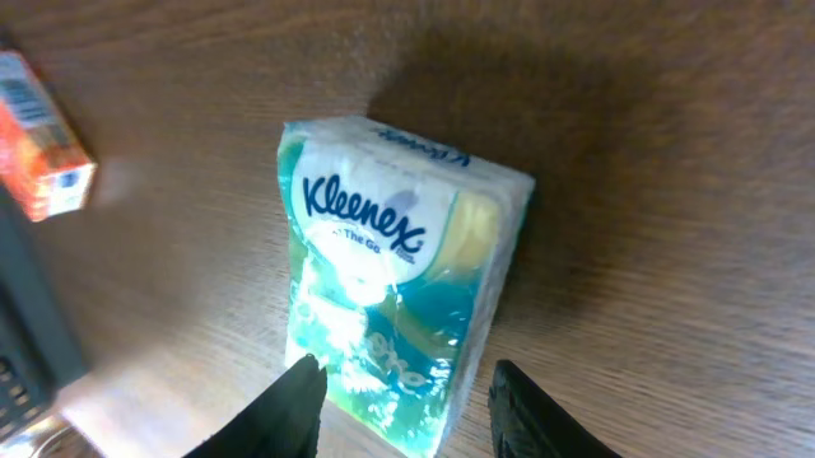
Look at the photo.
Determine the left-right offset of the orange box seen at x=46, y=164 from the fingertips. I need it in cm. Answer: left: 18 centimeters
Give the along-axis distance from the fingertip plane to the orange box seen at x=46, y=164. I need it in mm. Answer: 127 millimeters
